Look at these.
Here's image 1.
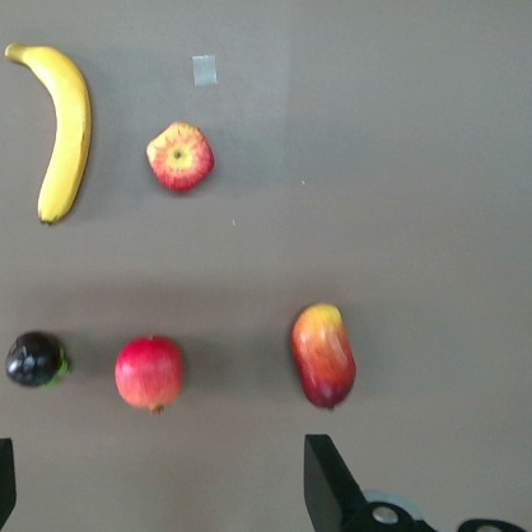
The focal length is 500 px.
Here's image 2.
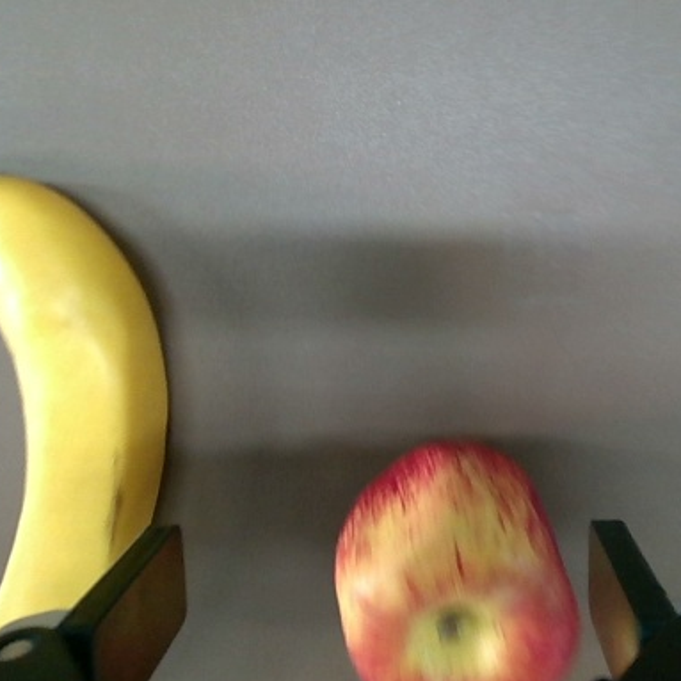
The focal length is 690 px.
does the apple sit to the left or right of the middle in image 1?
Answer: Left
